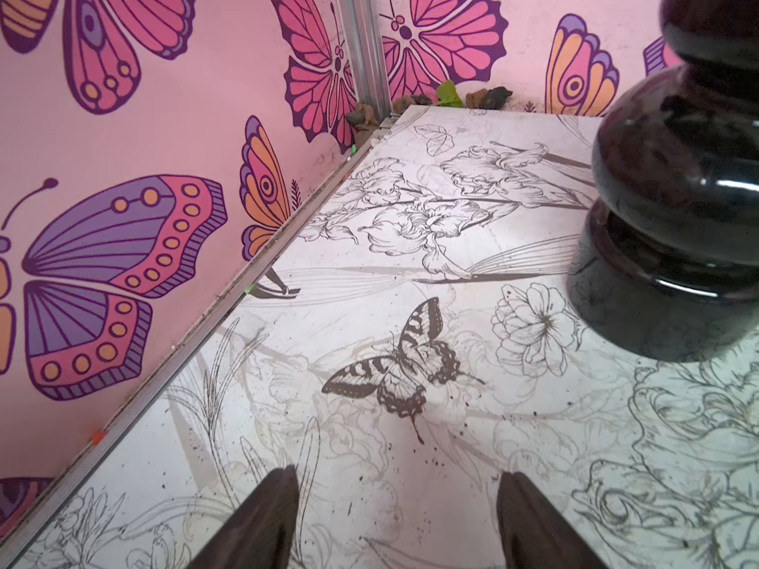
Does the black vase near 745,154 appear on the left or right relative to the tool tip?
Right.
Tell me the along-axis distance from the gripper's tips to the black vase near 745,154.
5.3 centimetres.
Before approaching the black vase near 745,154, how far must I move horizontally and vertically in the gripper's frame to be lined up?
11.0 centimetres right, 7.7 centimetres up.
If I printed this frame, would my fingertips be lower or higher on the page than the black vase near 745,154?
Lower.
